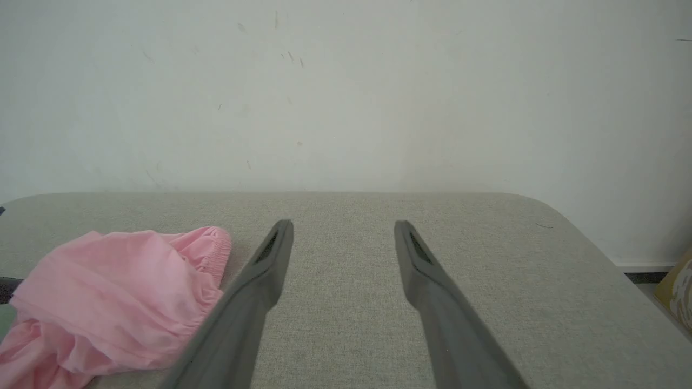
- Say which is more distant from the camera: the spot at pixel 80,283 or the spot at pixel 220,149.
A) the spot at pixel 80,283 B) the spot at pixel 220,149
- B
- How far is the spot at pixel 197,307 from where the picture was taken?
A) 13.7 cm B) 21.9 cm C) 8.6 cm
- B
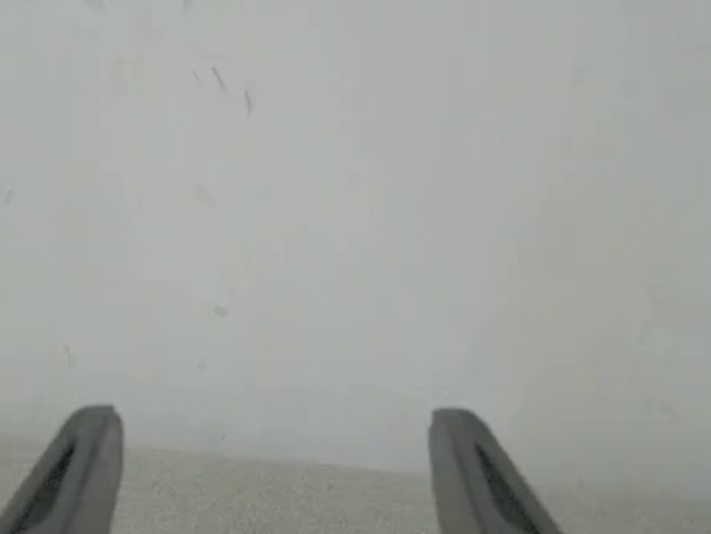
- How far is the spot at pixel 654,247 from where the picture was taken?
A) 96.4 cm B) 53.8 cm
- B
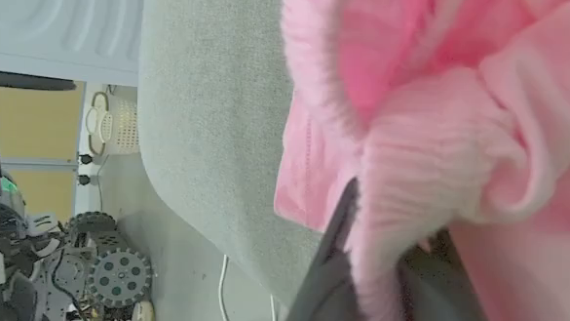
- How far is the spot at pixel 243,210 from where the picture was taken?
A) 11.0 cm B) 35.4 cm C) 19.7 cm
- B
